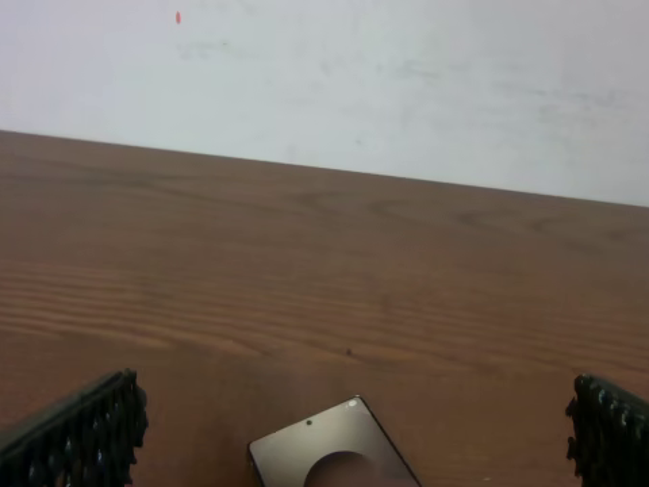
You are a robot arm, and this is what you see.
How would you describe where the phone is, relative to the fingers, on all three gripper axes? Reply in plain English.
0.018 metres left, 0.141 metres down and 0.099 metres forward.
